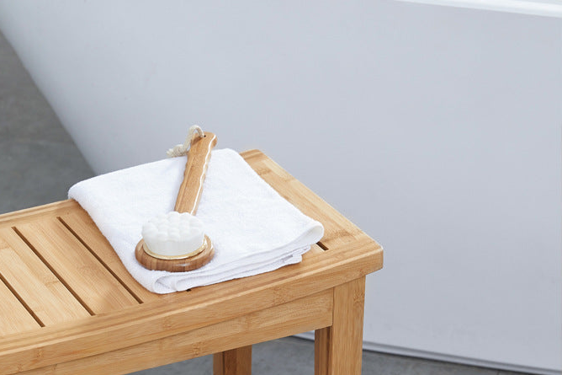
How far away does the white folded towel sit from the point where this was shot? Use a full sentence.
The scene depth at the white folded towel is 179 centimetres.
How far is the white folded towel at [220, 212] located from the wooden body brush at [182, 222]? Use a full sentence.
A string stretched from the white folded towel at [220, 212] to the wooden body brush at [182, 222] would measure 10 centimetres.
